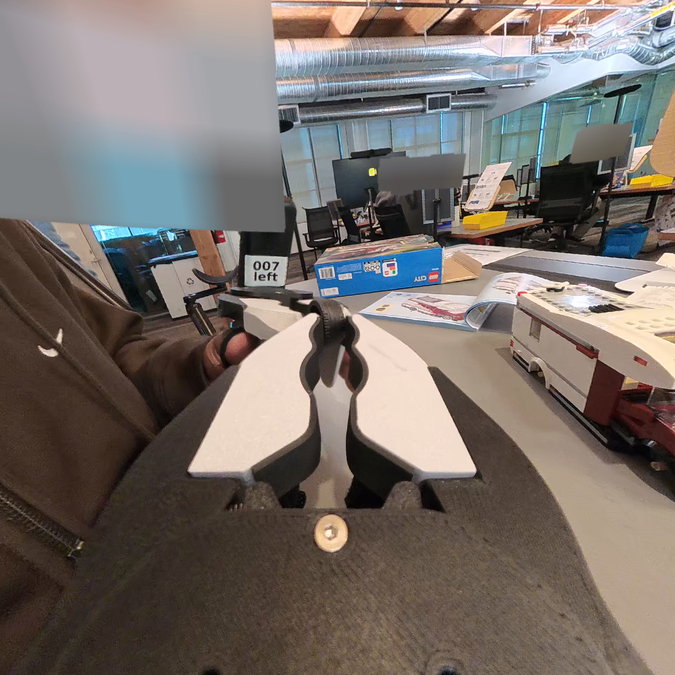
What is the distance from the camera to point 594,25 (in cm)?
432.7

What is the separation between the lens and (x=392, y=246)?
640 mm

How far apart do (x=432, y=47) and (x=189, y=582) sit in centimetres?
613.2

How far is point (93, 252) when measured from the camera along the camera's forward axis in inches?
130.73

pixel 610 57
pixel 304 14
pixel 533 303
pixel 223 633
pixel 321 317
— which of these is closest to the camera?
pixel 223 633

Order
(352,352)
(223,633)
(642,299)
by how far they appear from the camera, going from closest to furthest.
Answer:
(223,633) < (352,352) < (642,299)

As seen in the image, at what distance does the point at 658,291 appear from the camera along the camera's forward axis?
1.269 ft

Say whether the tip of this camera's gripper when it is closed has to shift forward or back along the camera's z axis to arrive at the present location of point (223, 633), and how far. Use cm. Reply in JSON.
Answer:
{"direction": "back", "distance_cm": 10.5}

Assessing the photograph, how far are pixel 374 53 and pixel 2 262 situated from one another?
558.6 centimetres

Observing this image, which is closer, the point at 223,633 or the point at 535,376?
the point at 223,633

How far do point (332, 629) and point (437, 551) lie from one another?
2.0 centimetres

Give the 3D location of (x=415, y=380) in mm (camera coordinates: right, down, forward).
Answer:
(25, 14, 89)

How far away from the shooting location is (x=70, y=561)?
13.6 centimetres

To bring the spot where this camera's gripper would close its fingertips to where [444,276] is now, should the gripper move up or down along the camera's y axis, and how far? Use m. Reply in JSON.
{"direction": "up", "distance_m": 0.127}

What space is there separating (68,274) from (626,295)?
873 mm

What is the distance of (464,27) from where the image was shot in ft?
14.299

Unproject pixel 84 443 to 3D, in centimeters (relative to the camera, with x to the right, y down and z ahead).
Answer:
(-15.6, 6.5, 17.4)

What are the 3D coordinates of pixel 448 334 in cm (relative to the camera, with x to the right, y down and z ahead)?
(15.3, -0.4, 39.1)

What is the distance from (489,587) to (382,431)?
0.034 m

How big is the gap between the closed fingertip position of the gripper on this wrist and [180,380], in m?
0.209

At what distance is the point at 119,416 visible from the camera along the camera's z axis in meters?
0.210

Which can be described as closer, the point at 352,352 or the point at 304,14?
the point at 352,352

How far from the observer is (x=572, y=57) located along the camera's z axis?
4.873 metres

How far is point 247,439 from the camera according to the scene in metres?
0.071

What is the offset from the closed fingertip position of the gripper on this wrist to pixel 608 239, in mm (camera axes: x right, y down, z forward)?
(3063, -1096, 3061)

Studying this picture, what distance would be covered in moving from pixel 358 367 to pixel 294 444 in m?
0.037

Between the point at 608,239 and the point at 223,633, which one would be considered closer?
the point at 223,633
